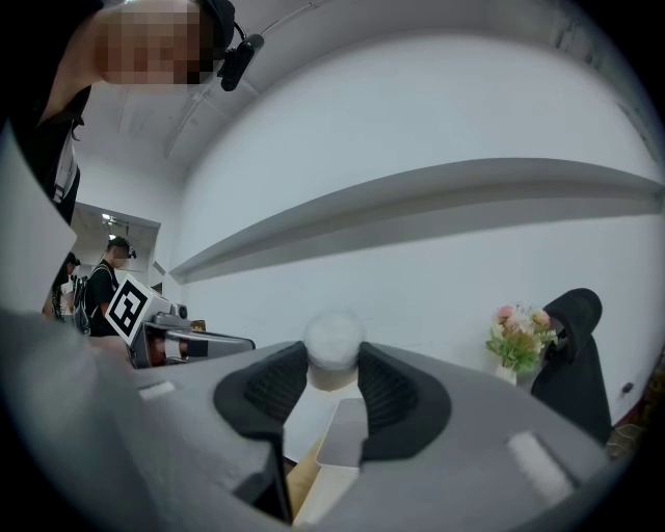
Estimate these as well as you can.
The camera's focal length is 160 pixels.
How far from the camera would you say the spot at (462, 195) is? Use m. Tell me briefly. About 0.451 metres.
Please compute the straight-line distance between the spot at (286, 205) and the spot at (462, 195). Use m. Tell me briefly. Roughly 0.668 metres in a straight line.
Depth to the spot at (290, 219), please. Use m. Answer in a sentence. It's about 0.653 metres away.
